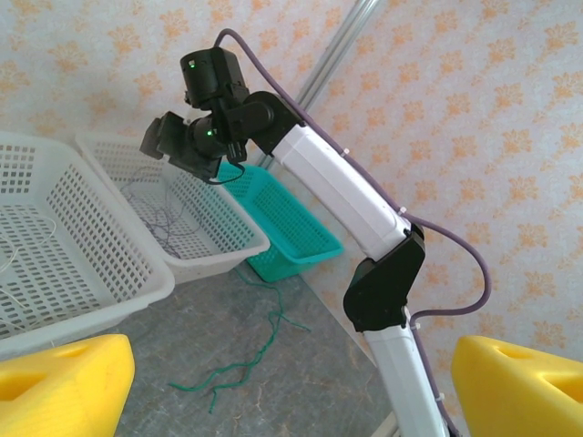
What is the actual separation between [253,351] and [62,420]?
576 mm

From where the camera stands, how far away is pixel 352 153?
3.002ft

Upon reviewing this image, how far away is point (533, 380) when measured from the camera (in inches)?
2.65

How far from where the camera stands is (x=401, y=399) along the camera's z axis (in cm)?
43.8

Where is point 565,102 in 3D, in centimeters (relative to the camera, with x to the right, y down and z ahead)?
(51.6, -21.7, 65.8)

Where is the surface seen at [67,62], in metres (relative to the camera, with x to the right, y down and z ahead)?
(-0.358, -0.256, 0.579)

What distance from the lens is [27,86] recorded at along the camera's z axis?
0.567 metres

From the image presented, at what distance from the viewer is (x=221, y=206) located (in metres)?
0.774

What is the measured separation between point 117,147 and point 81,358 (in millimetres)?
719

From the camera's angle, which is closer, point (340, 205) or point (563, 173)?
point (340, 205)

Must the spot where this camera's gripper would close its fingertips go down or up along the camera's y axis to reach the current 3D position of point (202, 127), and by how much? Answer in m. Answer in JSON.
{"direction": "up", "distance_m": 0.151}

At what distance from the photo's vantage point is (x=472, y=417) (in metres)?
0.086

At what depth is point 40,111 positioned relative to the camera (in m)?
0.602

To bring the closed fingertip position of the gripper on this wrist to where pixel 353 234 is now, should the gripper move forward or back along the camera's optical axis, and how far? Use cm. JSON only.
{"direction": "forward", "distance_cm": 32.3}

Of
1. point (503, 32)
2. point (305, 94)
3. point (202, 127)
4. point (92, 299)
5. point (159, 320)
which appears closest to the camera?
point (202, 127)

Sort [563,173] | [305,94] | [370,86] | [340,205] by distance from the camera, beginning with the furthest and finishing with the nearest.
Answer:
[305,94] > [370,86] > [563,173] > [340,205]

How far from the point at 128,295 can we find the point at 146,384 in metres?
0.123

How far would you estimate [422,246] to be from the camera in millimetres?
387

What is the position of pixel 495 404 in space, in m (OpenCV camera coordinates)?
(0.045, 0.040, 0.076)

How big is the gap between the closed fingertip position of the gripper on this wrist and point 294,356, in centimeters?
60.9

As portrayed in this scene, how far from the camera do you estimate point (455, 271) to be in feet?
2.526

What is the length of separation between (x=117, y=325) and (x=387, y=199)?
0.408 meters

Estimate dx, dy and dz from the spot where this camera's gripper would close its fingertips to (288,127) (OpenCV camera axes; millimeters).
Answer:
(0, -138, 312)

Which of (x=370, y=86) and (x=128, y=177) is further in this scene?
(x=370, y=86)

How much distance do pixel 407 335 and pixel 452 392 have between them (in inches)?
18.99

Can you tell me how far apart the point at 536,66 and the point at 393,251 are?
0.575 meters

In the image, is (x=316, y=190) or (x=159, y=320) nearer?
(x=316, y=190)
